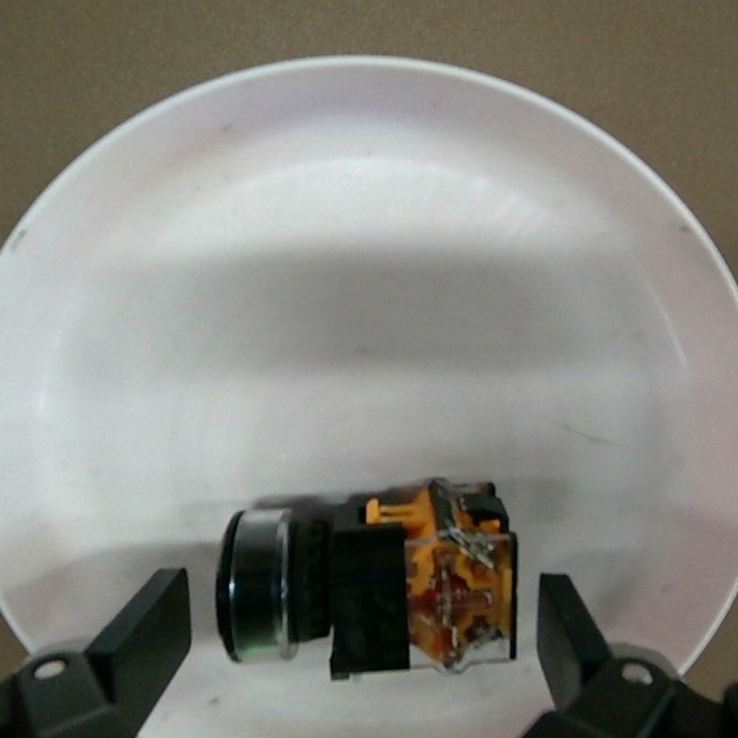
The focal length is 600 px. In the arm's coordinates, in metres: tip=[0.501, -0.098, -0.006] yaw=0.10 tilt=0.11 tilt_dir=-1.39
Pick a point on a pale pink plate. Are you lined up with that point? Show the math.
Pale pink plate: pixel (359, 279)
Spot straight below the gripper: (369, 588)
Error right in the picture: about -0.001 m
Error up in the picture: about 0.084 m
Picture right, in the arm's axes = (cos(yaw), sin(yaw)) = (cos(0.10), sin(0.10)) = (0.995, 0.100)
Picture up, in the arm's axes = (-sin(yaw), cos(yaw)) = (-0.100, 0.995)
Move = error right * picture right + error up * picture up = -0.001 * (0.995, 0.100) + 0.084 * (-0.100, 0.995) = (-0.009, 0.083) m
New position = tip + move = (0.501, -0.098) + (-0.009, 0.083) = (0.492, -0.015) m
Length of the move = sqrt((-0.009)^2 + 0.083^2) = 0.083 m
Lined up (within 0.02 m)? 0.083 >= 0.02, so no
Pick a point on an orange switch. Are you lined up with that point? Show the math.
Orange switch: pixel (368, 592)
Spot straight below the gripper: (369, 588)
Error right in the picture: about 0.001 m
Error up in the picture: about 0.018 m
Picture right, in the arm's axes = (cos(yaw), sin(yaw)) = (cos(0.10), sin(0.10)) = (0.995, 0.100)
Picture up, in the arm's axes = (-sin(yaw), cos(yaw)) = (-0.100, 0.995)
Move = error right * picture right + error up * picture up = 0.001 * (0.995, 0.100) + 0.018 * (-0.100, 0.995) = (-0.001, 0.018) m
New position = tip + move = (0.501, -0.098) + (-0.001, 0.018) = (0.500, -0.080) m
Length of the move = sqrt((-0.001)^2 + 0.018^2) = 0.018 m
Lined up (within 0.02 m)? 0.018 < 0.02, so yes
